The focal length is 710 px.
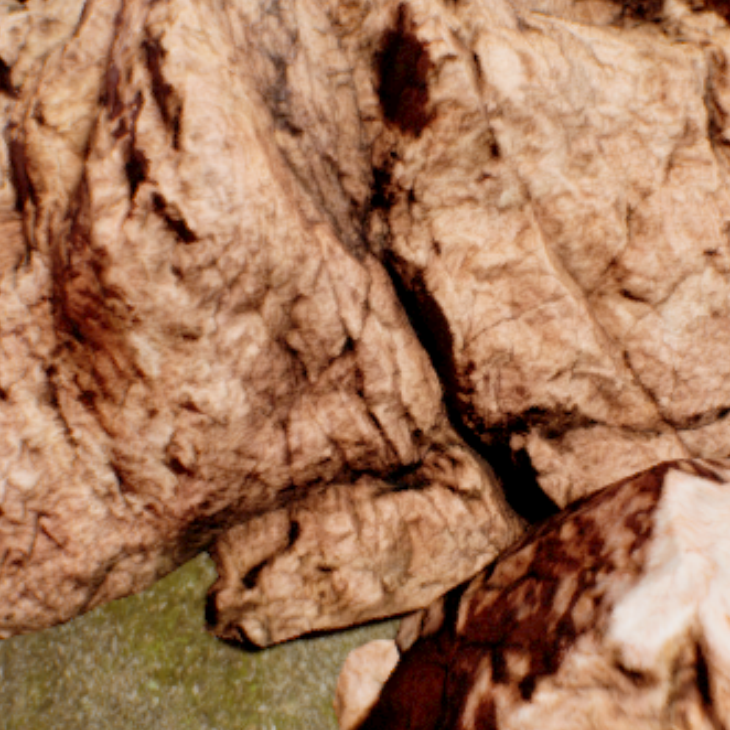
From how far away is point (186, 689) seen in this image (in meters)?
7.17

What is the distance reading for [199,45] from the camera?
21.8 feet

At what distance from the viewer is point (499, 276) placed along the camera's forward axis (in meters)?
7.15

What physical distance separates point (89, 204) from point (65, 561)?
3.73 metres

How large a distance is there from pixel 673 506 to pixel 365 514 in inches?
122

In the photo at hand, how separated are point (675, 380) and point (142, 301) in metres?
5.29

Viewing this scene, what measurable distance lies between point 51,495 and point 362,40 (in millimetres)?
5709

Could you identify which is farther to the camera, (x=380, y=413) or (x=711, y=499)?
(x=380, y=413)

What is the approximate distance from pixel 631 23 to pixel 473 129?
2496mm

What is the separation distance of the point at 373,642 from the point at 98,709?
2.81 metres

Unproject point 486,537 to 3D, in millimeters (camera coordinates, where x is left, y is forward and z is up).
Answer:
(-1279, 7128, -1782)

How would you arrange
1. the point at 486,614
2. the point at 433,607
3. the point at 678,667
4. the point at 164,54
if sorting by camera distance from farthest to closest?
the point at 433,607 > the point at 164,54 > the point at 486,614 > the point at 678,667

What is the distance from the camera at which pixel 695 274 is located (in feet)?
22.7

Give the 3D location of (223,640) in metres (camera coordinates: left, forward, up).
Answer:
(1.37, 7.29, -2.79)

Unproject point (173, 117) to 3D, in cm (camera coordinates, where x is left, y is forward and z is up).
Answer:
(162, 648, 214)

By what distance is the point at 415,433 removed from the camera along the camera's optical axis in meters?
7.45

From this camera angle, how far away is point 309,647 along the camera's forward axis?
7.19m

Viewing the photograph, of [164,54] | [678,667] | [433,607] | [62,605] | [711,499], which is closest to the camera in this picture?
[678,667]

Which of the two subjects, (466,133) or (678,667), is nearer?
(678,667)

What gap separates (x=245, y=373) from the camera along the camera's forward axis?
273 inches

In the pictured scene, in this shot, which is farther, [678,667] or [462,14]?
[462,14]

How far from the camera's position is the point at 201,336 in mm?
6712

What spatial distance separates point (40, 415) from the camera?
7.65m
